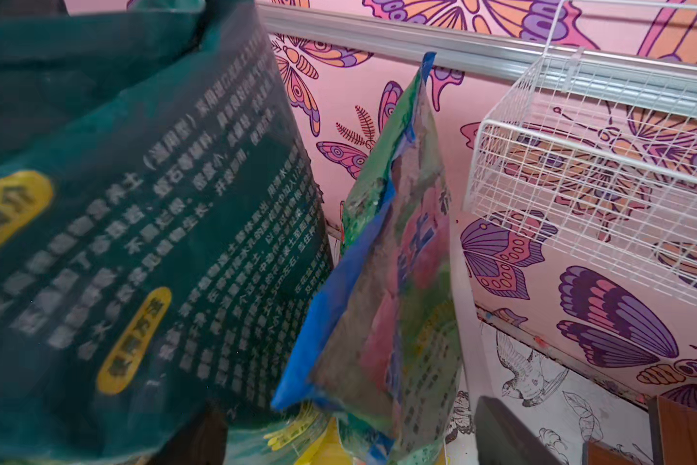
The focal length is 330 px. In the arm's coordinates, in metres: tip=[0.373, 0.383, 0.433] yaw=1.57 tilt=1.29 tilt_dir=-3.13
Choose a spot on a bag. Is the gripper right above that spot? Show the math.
Bag: pixel (375, 360)
Spot straight below the gripper: (355, 424)
Error right in the picture: about 0.006 m
Error up in the picture: about 0.017 m
Picture right, in the arm's axes = (cos(yaw), sin(yaw)) = (cos(1.57), sin(1.57)) = (0.001, 1.000)
Picture up, in the arm's axes = (-sin(yaw), cos(yaw)) = (-1.000, 0.001)
Move = error right * picture right + error up * picture up = 0.006 * (0.001, 1.000) + 0.017 * (-1.000, 0.001) = (-0.017, 0.006) m
Goal = tip + move = (0.373, 0.383) + (-0.017, 0.006) = (0.356, 0.389) m
Length of the move = sqrt((-0.017)^2 + 0.006^2) = 0.018 m
Lined up (within 0.02 m)? 0.018 < 0.02, so yes
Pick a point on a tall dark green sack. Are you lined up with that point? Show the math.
Tall dark green sack: pixel (113, 263)
Spot straight below the gripper: (355, 424)
Error right in the picture: about -0.066 m
Error up in the picture: about 0.025 m
Picture right, in the arm's axes = (cos(yaw), sin(yaw)) = (cos(1.57), sin(1.57)) = (0.001, 1.000)
Picture up, in the arm's axes = (-sin(yaw), cos(yaw)) = (-1.000, 0.001)
Move = error right * picture right + error up * picture up = -0.066 * (0.001, 1.000) + 0.025 * (-1.000, 0.001) = (-0.025, -0.066) m
Goal = tip + move = (0.373, 0.383) + (-0.025, -0.066) = (0.348, 0.317) m
Length of the move = sqrt((-0.025)^2 + (-0.066)^2) = 0.071 m
Lined up (within 0.02 m)? 0.071 >= 0.02, so no
